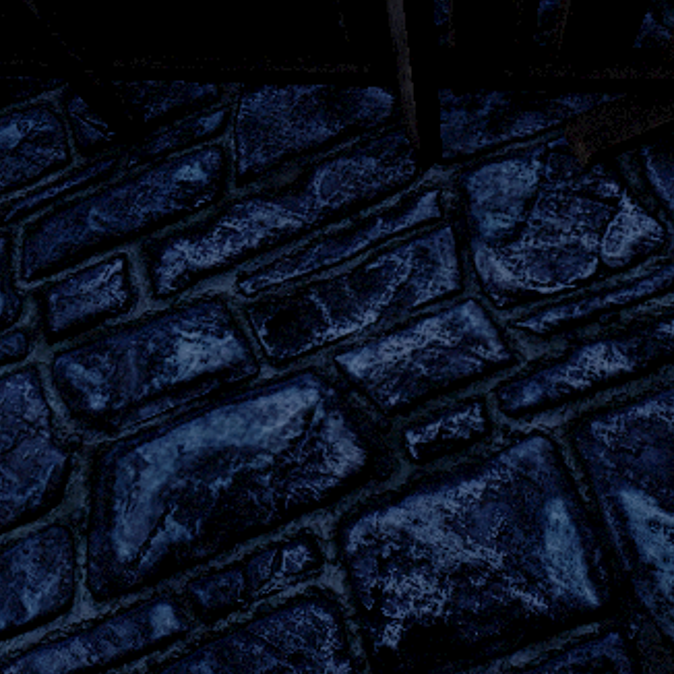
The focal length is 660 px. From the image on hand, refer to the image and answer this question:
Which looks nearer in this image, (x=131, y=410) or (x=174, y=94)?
(x=131, y=410)

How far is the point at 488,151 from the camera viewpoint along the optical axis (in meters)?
2.89

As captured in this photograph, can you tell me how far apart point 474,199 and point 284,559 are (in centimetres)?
165

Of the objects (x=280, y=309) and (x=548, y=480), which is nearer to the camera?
(x=548, y=480)

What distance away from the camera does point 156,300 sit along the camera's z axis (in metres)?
3.01

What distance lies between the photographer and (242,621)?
2676 millimetres

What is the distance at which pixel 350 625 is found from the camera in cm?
261

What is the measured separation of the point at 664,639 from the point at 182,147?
9.11ft

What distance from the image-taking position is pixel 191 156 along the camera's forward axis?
124 inches

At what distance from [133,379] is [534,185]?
194cm

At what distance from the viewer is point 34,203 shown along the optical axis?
3.24 m

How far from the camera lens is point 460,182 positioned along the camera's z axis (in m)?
2.88

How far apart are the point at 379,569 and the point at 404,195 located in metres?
1.51

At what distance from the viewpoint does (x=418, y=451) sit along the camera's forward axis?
2687 millimetres

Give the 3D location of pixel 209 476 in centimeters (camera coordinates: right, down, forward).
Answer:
(-51, 54, 281)

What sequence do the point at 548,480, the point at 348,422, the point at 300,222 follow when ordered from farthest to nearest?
the point at 300,222 > the point at 348,422 > the point at 548,480

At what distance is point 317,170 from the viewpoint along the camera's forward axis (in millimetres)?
3015

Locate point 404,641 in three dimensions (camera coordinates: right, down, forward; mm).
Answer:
(237, 1046, 2567)

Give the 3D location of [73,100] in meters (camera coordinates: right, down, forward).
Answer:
(-1.40, -1.26, 3.35)

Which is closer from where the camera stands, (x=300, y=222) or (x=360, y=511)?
(x=360, y=511)

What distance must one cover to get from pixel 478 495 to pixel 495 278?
2.79 feet

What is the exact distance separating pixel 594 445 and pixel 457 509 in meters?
0.56

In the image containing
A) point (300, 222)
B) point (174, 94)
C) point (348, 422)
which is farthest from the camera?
point (174, 94)
